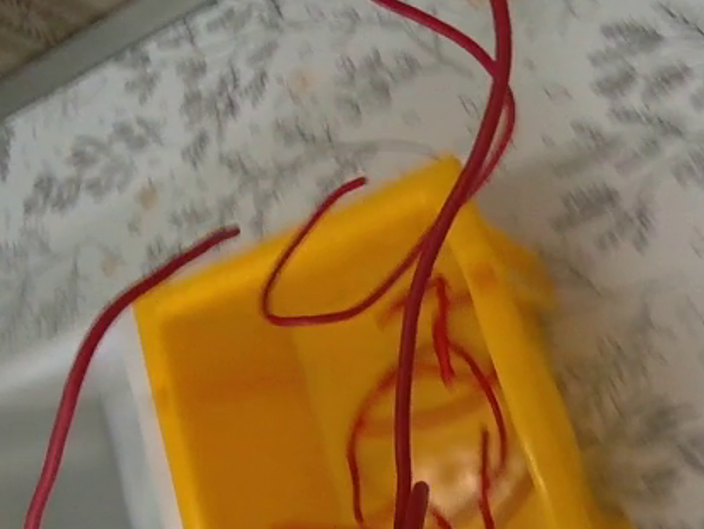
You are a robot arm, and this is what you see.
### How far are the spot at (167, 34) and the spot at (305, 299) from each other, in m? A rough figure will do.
0.18 metres

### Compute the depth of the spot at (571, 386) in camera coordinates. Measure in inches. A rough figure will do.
9 inches

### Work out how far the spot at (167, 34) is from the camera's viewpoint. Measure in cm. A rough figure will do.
34 centimetres

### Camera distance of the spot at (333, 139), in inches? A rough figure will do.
11 inches

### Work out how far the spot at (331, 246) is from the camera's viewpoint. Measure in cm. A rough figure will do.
20 centimetres

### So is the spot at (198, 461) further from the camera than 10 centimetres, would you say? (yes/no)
yes

